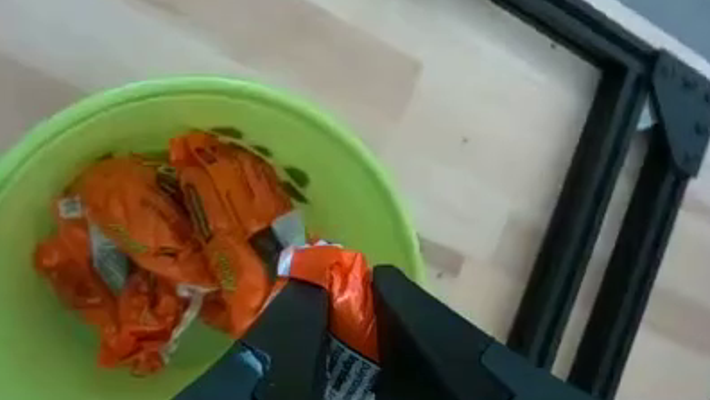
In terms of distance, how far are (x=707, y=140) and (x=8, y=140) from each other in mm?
404

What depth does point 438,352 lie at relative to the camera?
0.07m

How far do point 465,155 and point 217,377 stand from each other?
11.46 inches

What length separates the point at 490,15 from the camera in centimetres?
34.2

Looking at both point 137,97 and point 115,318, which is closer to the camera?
point 137,97

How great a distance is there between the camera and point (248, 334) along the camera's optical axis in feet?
0.25

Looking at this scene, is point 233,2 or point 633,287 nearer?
point 233,2

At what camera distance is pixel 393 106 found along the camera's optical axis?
0.32 m

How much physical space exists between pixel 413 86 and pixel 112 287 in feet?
0.62

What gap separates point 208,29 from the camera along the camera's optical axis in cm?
27.9

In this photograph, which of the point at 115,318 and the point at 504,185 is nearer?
the point at 115,318

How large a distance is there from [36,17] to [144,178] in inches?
3.98

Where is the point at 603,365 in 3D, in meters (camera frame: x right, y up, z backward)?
(0.152, -0.101, -0.372)

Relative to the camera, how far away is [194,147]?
215 millimetres

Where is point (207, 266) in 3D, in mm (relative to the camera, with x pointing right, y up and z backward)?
(-58, -26, -223)

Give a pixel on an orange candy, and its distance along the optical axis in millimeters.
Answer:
[332, 278], 98 millimeters

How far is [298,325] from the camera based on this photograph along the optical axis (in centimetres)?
7.9

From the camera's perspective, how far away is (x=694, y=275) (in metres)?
0.41
